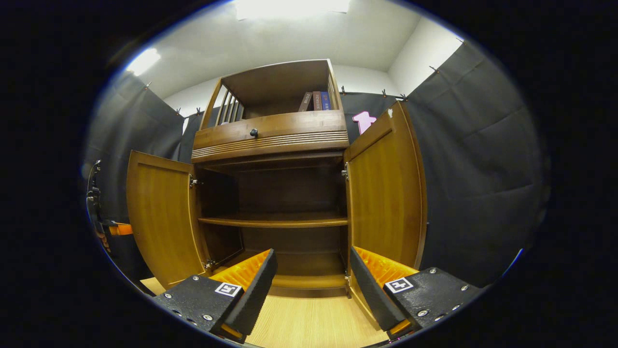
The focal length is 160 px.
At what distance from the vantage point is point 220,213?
25.65 inches

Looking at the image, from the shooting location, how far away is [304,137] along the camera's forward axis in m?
0.450

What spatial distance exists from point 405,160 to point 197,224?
0.679m

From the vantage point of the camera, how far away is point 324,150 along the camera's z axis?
0.449 metres

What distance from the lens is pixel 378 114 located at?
3.512 feet

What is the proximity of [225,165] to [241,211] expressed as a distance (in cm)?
42.2

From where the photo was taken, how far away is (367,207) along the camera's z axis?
0.305 metres

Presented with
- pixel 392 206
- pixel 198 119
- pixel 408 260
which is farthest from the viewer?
pixel 198 119

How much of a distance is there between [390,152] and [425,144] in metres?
1.058

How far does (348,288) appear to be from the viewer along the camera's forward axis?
0.402 m

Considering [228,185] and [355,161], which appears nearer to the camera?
[355,161]

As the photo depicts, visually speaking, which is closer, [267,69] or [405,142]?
[405,142]

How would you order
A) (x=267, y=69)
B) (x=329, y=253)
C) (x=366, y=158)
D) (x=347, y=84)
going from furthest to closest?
(x=347, y=84) > (x=329, y=253) > (x=267, y=69) > (x=366, y=158)

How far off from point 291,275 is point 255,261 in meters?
0.605

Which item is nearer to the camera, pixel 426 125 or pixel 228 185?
pixel 228 185

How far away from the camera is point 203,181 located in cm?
53.8

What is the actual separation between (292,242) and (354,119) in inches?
41.50

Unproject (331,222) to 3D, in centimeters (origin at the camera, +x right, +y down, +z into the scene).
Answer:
(6.5, 15.5, 45.3)

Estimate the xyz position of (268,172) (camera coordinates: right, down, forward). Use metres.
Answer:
(-0.240, -0.031, 0.867)

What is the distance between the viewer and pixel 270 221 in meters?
0.515

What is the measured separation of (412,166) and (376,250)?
0.654 feet

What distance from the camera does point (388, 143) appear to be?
0.210 m

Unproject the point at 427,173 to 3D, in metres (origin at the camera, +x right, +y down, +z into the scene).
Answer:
(0.865, -0.031, 0.906)
